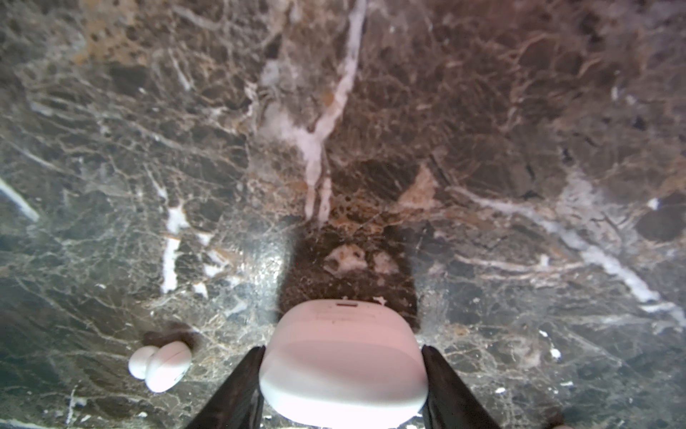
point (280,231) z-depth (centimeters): 9.2
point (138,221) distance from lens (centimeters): 9.3
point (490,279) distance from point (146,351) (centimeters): 15.1
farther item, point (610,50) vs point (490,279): point (490,279)
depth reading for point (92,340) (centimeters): 11.6
